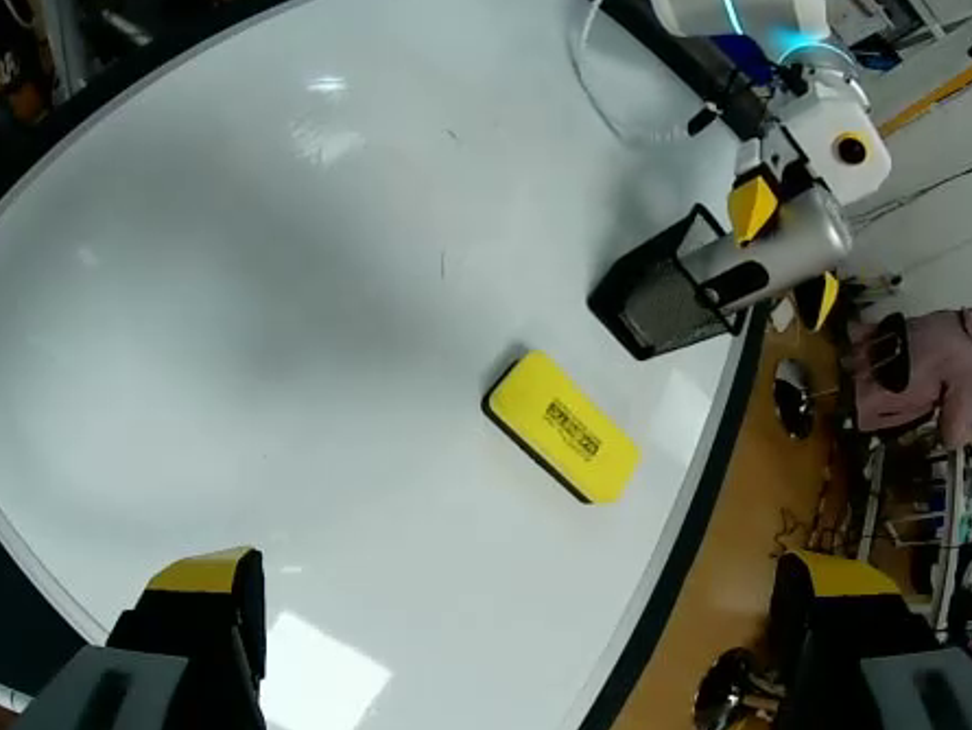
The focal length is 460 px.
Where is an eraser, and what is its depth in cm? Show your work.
Pixel: (560, 425)
Edge pixels: (536, 462), (591, 403)
Size in the image = sqrt((591 - 536)**2 + (462 - 403)**2) = 81 px
Actual size ~ 5.5 cm
Depth = focal length * actual size / size in the image = 460 * 5.5 / 81 = 31.2 cm
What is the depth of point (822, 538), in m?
1.74
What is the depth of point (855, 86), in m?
0.26
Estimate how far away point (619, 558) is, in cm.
31.4
